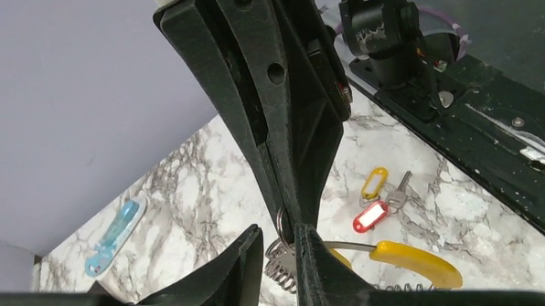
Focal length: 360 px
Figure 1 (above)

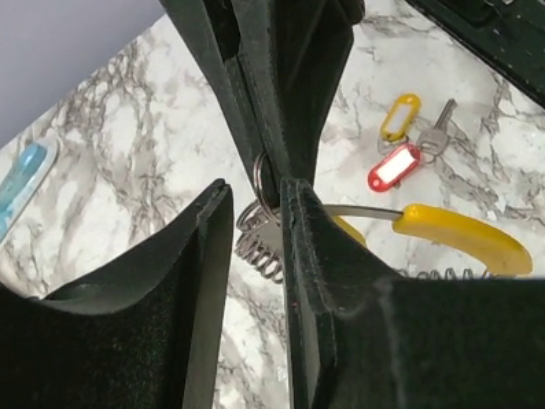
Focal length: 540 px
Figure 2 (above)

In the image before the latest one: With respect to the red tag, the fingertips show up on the left side of the frame.
